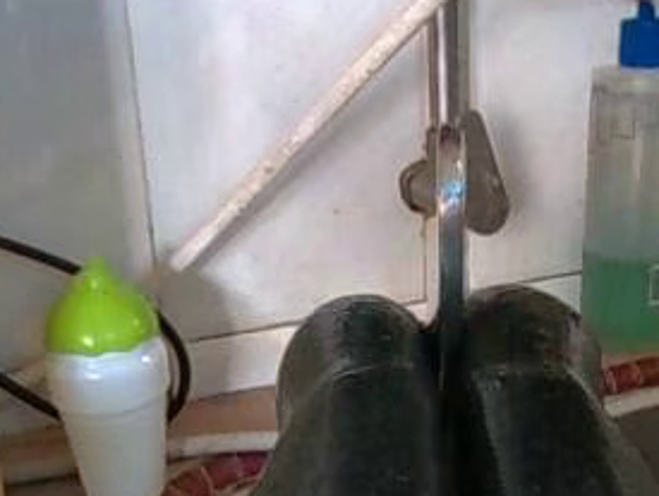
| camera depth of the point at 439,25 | 20.9 inches |
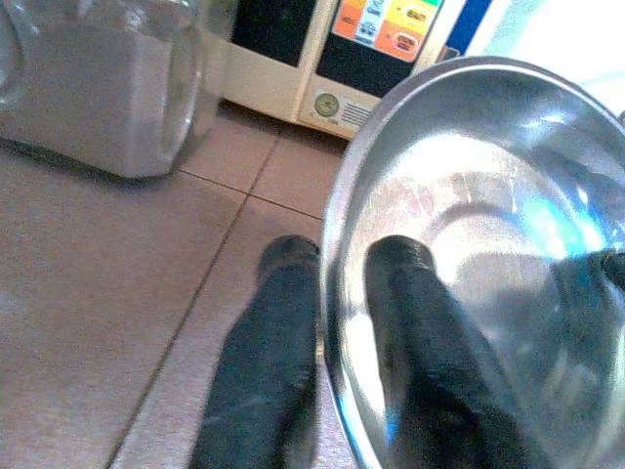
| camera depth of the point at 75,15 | 6.5 inches |
